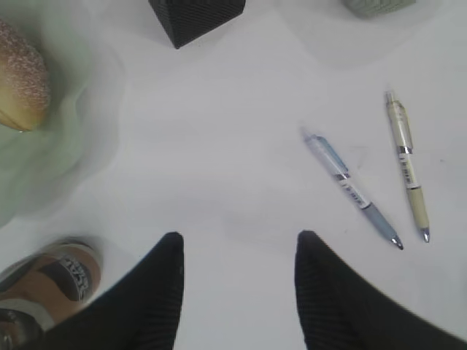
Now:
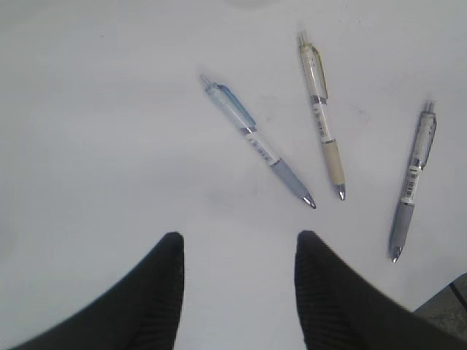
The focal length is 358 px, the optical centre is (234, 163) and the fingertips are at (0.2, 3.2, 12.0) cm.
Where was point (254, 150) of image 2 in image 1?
[346, 194]
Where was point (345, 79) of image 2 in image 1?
[428, 131]
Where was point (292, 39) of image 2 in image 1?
[381, 97]
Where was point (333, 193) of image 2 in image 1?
[419, 235]
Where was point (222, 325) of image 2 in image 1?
out of view
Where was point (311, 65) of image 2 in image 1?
[399, 120]
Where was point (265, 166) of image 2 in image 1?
[357, 209]
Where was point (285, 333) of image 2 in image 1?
out of view
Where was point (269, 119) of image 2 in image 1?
[360, 166]
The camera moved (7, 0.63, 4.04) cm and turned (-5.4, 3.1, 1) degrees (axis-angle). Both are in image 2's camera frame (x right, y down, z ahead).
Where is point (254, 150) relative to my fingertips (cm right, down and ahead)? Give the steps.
Same point in image 1: (346, 194)
Lens distortion: small
Without the rotation = (346, 194) rotated by (5.4, -3.1, -1) degrees = (325, 158)
Disparity in x = 325 - 254 = 71 px
Pixels from centre = 325 - 234 = 91 px
Depth = (focal length * move right - pixels from centre * move ahead) / disparity = (358 * 7 - 91 * 4.04) / 71 = (2506 - 367.64) / 71 = 2138.36 / 71 = 30.1 cm
Right of the camera = (x - centre x) * depth / focal length = (254 - 234) * 30.1 / 358 = 1.7 cm
Down from the camera = (y - centre y) * depth / focal length = (150 - 163) * 30.1 / 358 = -1.1 cm
From the fingertips = (right, down, depth) - fingertips = (1.7, -1.1, 30.1) - (0.2, 3.2, 12.0) = (1.5, -4.3, 18.1) cm
Would closing now pinch that exact spot? no
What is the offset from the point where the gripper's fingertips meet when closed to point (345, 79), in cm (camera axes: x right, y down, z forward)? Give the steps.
Same point in image 1: (428, 131)
Lens distortion: small
Without the rotation = (428, 131) rotated by (5.4, -3.1, -1) degrees = (405, 95)
Disparity in x = 405 - 345 = 60 px
Pixels from centre = 405 - 234 = 171 px
Depth = (focal length * move right - pixels from centre * move ahead) / disparity = (358 * 7 - 171 * 4.04) / 60 = (2506 - 690.84) / 60 = 1815.16 / 60 = 30.3 cm
Right of the camera = (x - centre x) * depth / focal length = (345 - 234) * 30.3 / 358 = 9.4 cm
Down from the camera = (y - centre y) * depth / focal length = (79 - 163) * 30.3 / 358 = -7.1 cm
From the fingertips = (right, down, depth) - fingertips = (9.4, -7.1, 30.3) - (0.2, 3.2, 12.0) = (9.2, -10.3, 18.3) cm
Would closing now pinch that exact spot? no
